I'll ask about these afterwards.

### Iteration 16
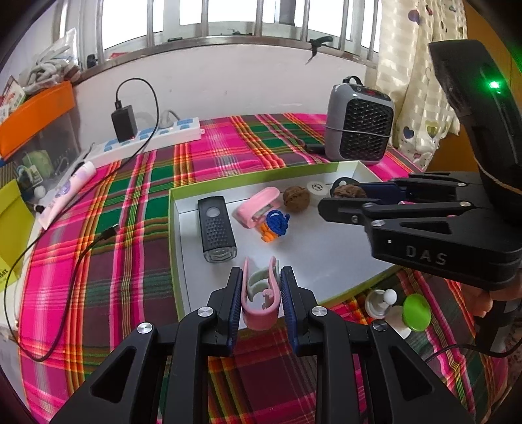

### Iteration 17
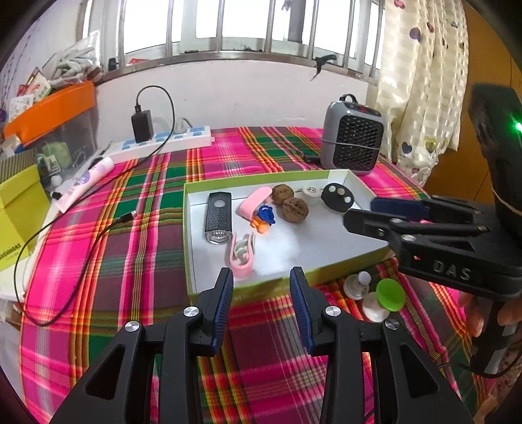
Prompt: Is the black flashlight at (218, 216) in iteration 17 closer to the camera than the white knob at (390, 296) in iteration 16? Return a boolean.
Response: false

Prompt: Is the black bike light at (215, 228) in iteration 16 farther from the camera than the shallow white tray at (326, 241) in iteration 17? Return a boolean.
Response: false

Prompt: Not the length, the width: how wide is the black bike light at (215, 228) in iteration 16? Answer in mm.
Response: 27 mm

